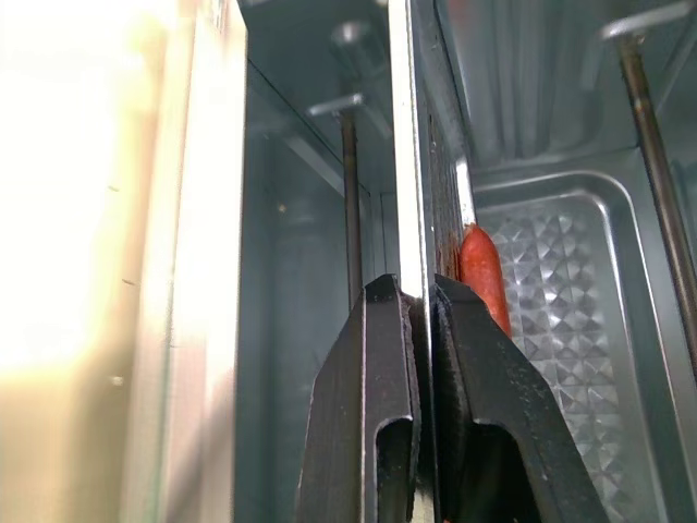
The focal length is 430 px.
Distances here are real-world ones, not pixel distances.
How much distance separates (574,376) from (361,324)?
22.6cm

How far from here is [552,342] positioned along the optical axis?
10.12 inches

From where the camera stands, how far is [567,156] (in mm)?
257

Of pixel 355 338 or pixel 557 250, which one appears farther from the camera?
pixel 557 250

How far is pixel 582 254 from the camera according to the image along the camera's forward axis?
260 millimetres

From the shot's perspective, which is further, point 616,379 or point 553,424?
point 616,379

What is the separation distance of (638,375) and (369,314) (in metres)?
0.231

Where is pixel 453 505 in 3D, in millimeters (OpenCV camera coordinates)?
(17, 37, 64)

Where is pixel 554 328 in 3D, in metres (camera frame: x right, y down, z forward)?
(0.128, 0.041, 0.259)

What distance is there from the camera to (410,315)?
3.10 inches

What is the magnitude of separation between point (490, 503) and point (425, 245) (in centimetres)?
4.4

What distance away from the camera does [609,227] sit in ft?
0.827

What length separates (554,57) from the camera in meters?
0.188

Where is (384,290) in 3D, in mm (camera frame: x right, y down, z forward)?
(8, 6, 82)

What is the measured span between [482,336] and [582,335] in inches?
8.69

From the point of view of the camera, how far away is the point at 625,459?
0.751ft

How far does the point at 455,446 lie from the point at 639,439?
231 millimetres

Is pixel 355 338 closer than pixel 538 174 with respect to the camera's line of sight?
Yes

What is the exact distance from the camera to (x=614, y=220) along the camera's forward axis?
0.250m

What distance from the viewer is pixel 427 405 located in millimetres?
72
